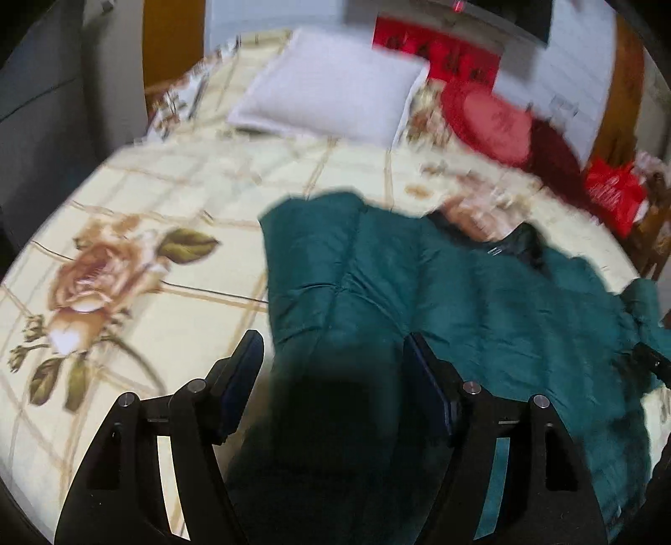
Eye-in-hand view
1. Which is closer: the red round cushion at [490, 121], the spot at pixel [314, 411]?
The spot at pixel [314, 411].
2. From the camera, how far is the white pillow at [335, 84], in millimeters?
463 mm.
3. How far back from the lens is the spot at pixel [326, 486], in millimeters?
72 mm.
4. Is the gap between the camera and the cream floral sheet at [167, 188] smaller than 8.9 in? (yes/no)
No.
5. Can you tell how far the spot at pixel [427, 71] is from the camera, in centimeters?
52.8 cm.
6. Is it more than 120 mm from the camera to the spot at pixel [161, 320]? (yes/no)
Yes.
